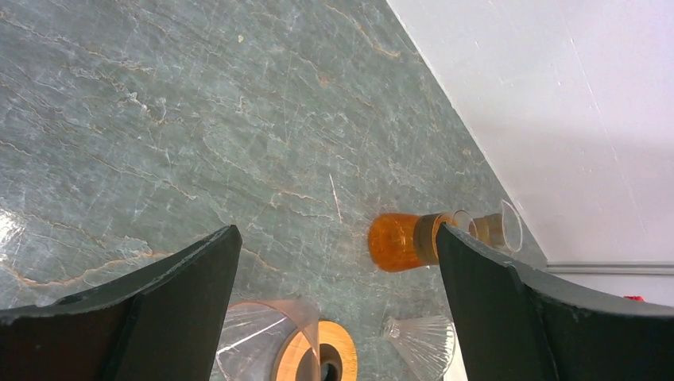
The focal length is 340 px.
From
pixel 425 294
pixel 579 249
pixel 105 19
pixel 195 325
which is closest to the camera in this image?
pixel 195 325

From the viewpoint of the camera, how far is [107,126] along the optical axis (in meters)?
0.303

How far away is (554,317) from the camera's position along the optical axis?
68mm

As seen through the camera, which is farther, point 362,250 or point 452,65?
point 452,65

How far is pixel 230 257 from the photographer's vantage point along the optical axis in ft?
0.443

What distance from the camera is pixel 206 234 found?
1.139 ft

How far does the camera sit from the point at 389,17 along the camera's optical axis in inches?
24.74

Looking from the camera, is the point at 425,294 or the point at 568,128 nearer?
the point at 425,294

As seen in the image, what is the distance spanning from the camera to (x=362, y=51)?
560 mm

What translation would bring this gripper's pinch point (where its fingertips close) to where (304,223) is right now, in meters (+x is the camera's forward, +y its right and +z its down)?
(0.281, -0.046, 0.022)

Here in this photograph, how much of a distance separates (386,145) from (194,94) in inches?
12.13

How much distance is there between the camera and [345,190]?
487mm

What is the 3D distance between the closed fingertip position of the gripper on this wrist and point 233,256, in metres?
0.044

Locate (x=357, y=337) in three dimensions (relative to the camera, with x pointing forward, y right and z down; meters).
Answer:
(0.461, 0.020, 0.198)

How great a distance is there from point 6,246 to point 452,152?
67.2 centimetres

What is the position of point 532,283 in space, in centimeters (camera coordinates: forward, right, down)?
(8.4, 4.7, 2.3)

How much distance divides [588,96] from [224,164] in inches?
25.49

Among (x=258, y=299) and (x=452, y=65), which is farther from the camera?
(x=452, y=65)

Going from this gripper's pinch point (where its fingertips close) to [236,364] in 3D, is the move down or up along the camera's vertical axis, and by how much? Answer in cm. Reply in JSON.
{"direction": "down", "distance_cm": 15.8}

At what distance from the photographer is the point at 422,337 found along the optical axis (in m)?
0.553

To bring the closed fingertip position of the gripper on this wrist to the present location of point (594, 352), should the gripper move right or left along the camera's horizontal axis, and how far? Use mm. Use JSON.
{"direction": "right", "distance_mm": 45}

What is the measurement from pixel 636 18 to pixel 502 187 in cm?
42.9

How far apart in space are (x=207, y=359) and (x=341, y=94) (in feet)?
1.476

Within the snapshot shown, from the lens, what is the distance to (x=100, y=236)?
0.287m

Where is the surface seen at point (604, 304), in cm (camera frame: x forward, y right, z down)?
(6.6, 5.1, 2.2)

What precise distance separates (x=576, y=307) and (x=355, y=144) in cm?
46.1

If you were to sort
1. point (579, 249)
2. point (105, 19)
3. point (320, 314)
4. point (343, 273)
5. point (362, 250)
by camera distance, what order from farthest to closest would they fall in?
point (579, 249) > point (362, 250) > point (343, 273) > point (320, 314) > point (105, 19)
